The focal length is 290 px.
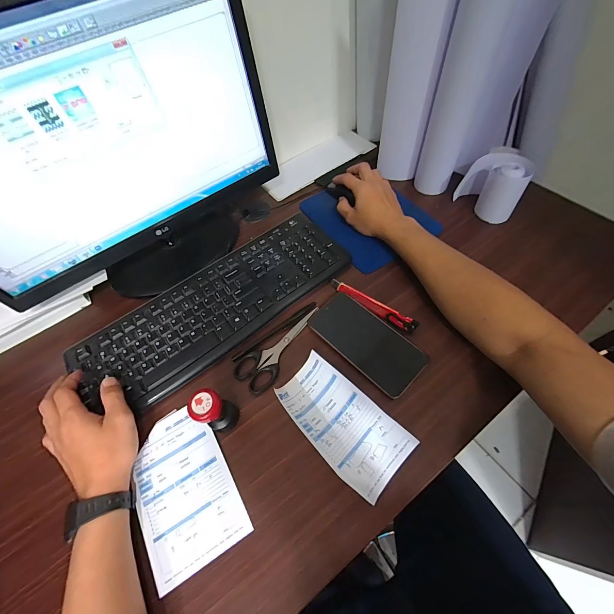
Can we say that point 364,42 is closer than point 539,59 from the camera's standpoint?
Yes

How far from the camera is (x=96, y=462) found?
0.314 m

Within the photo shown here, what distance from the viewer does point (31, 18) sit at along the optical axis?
0.261 meters

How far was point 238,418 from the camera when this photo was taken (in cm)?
37.7

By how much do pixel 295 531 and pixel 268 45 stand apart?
0.696 metres

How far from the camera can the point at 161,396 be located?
39.5 centimetres

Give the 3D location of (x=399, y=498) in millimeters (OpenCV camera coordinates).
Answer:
(102, 212, 323)

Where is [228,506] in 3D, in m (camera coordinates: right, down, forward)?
(-0.088, 0.225, 0.329)

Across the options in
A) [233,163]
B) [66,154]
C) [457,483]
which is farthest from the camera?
[457,483]

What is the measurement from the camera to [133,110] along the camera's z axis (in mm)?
341

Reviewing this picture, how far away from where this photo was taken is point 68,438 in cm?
32.0

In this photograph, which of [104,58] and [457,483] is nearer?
[104,58]

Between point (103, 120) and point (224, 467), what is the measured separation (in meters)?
0.424

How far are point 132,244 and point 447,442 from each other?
507 mm

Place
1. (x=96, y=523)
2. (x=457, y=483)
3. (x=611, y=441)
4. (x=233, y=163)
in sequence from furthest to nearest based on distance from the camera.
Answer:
(x=457, y=483), (x=233, y=163), (x=96, y=523), (x=611, y=441)

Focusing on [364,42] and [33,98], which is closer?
[33,98]

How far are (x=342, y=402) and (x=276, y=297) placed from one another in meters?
0.181

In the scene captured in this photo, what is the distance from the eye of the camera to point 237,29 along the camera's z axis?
35.1cm

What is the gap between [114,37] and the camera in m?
0.297

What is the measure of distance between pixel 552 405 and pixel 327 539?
0.872ft

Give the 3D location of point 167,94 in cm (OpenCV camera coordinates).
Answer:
(-16.6, -25.4, 35.0)

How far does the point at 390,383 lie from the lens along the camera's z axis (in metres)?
0.394

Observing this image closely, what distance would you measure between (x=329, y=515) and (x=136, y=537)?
209mm
